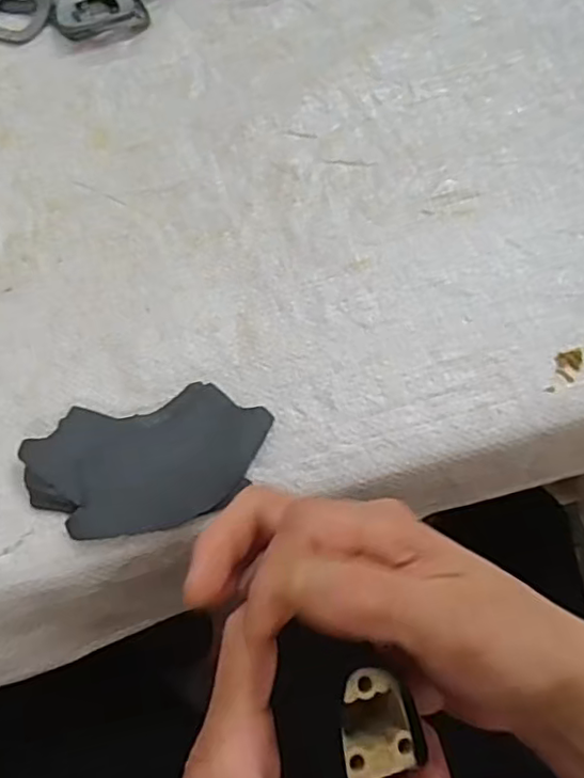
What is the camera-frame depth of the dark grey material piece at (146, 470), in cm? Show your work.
Edge pixels: (23, 474), (272, 423)
Actual size across the view ≈ 13.9 cm
Apparent size = √((272 − 23)² + (474 − 423)²) = 254 px
Focal length ≈ 640 px
Depth = focal length × actual size / apparent size = 640 × 13.9 / 254 = 35.0 cm
